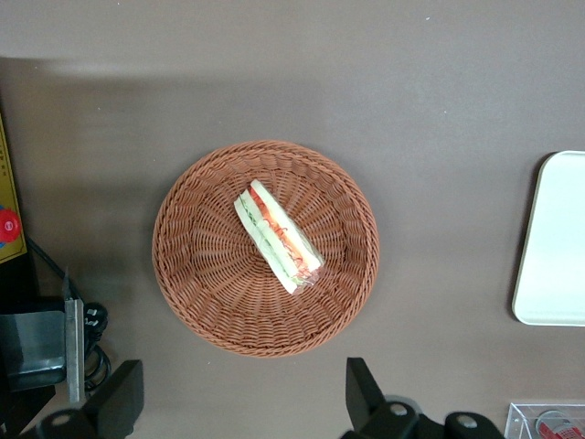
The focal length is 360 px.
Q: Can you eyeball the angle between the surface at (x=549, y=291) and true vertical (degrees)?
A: 89°
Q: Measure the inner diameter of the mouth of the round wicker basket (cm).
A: 27.3 centimetres
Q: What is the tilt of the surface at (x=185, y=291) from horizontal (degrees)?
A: 59°
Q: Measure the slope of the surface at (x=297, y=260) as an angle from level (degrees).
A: 34°
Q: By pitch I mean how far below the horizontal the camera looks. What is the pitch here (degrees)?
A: 78°
